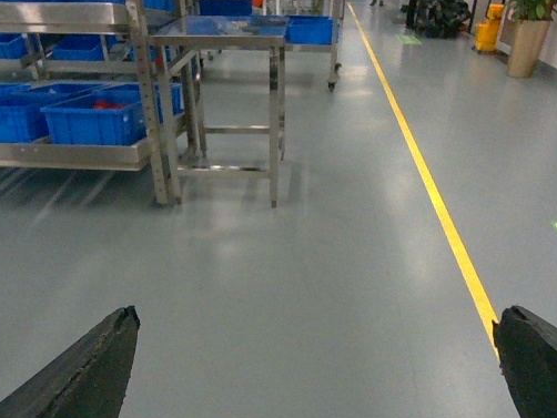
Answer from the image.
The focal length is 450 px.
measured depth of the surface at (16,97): 221.5 cm
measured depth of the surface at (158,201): 211.6 cm
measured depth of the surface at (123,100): 222.9 cm
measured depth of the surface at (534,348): 8.8 cm
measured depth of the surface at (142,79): 178.6 cm
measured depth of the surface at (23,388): 7.0 cm
